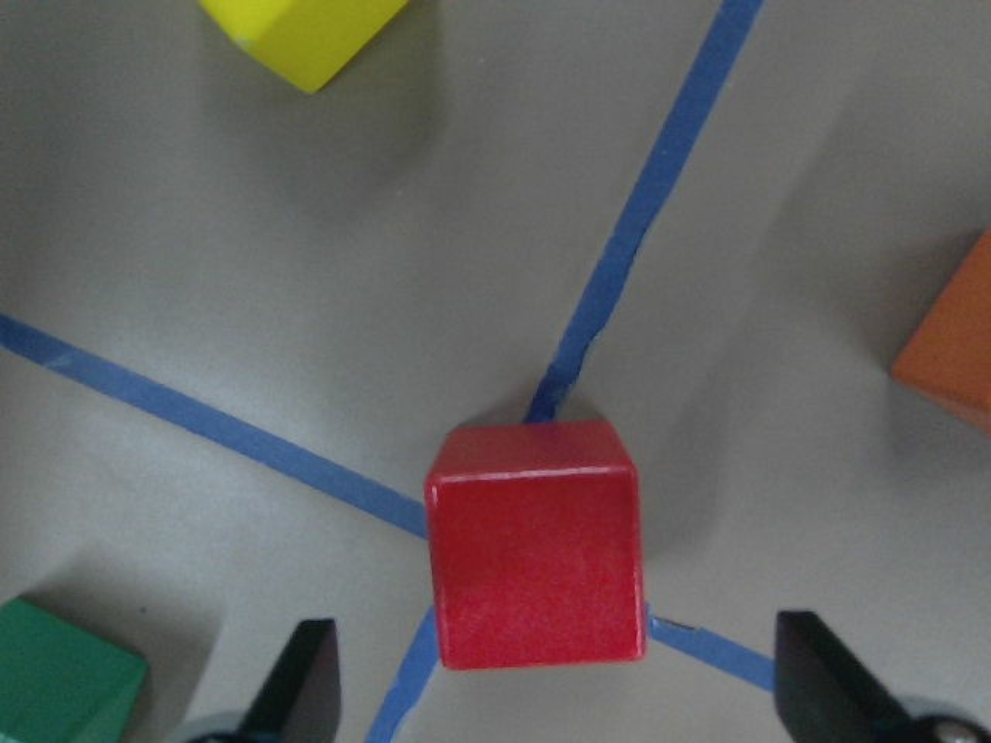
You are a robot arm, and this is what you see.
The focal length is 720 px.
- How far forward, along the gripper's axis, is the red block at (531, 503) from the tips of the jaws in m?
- 0.007 m
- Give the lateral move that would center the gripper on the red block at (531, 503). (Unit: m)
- 0.004 m left
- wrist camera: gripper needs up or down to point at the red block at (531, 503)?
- up
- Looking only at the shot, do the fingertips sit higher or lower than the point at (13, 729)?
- higher
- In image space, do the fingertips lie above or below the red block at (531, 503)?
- below
